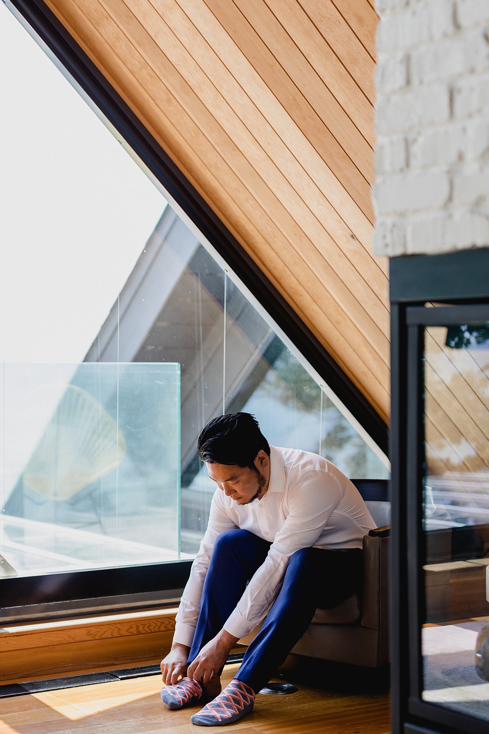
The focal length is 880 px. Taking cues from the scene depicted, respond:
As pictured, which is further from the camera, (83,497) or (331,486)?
(83,497)

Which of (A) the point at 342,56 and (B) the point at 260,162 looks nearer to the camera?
(A) the point at 342,56

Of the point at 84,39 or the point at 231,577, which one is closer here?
the point at 231,577

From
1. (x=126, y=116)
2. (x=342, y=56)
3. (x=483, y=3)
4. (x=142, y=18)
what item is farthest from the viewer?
(x=126, y=116)

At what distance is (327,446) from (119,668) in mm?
1335

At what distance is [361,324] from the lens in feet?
11.2

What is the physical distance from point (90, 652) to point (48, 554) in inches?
16.3

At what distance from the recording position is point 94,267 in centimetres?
348

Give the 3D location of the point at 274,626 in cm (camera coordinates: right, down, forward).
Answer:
(9, 74, 251)

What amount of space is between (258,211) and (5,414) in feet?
4.01

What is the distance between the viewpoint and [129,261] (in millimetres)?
3542

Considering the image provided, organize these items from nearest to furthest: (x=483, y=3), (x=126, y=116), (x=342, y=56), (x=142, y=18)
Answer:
1. (x=483, y=3)
2. (x=342, y=56)
3. (x=142, y=18)
4. (x=126, y=116)

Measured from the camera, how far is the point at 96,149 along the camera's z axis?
11.4ft

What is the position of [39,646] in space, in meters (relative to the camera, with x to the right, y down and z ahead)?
(-0.71, 0.97, 3.07)

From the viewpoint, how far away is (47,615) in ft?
10.7

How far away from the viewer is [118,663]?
318 centimetres

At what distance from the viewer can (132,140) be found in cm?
350

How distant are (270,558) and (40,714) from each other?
2.65 ft

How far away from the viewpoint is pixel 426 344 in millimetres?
1683

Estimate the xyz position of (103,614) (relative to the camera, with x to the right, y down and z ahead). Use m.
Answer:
(-0.53, 0.94, 3.35)

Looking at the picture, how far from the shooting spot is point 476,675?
164 cm

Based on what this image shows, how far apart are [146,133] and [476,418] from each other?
7.45ft

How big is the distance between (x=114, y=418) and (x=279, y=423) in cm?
76
